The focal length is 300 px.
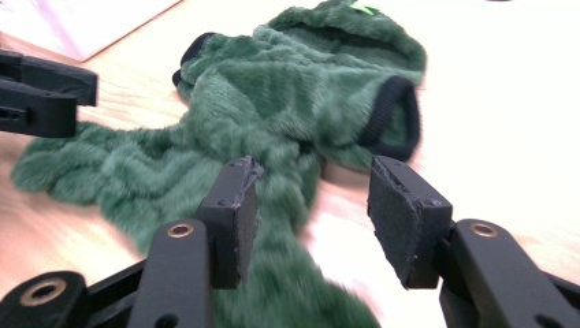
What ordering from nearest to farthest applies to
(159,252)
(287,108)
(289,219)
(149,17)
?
(159,252)
(289,219)
(287,108)
(149,17)

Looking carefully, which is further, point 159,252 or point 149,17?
point 149,17

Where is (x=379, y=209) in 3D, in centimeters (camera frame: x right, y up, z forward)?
(2.6, -1.3, 8.5)

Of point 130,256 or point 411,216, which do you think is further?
point 130,256

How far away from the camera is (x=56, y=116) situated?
0.150m

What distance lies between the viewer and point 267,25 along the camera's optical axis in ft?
0.841

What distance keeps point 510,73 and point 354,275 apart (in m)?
0.182

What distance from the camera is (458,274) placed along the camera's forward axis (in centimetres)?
6.1

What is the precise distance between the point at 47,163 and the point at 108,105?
7.6cm

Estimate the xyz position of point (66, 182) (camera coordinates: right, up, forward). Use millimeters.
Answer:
(-133, -11, 176)

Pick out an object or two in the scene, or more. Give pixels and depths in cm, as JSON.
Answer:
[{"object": "garment", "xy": [274, 89], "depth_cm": 17.3}]

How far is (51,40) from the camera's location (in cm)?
28.6

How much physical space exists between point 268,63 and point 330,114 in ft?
0.182

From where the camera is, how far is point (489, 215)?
0.470ft

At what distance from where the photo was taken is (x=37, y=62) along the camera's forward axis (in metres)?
0.180

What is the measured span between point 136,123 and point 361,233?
18.0cm

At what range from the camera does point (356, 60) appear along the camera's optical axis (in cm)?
18.7

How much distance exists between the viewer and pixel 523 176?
0.154 m
